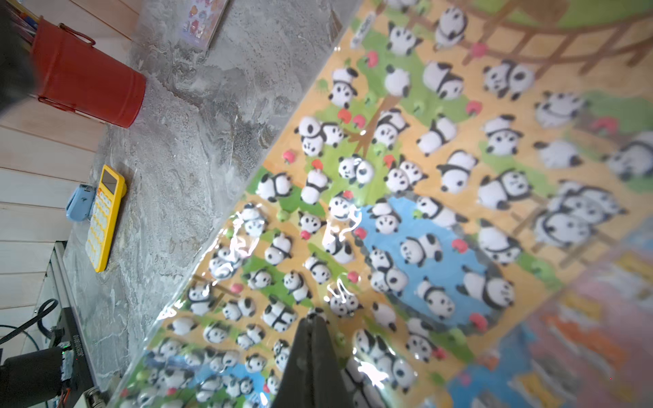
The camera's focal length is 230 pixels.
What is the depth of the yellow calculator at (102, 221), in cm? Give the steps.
Real span ≈ 14.2 cm
Edges: (92, 263), (116, 172)
Span in pixels = √((116 − 92)² + (263 − 172)²) = 94 px
Depth = focal length × real span ÷ span in pixels = 230 × 14.2 ÷ 94 = 34.7 cm
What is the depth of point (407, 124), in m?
0.086
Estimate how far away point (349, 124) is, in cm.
9.1
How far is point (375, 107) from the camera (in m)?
0.088
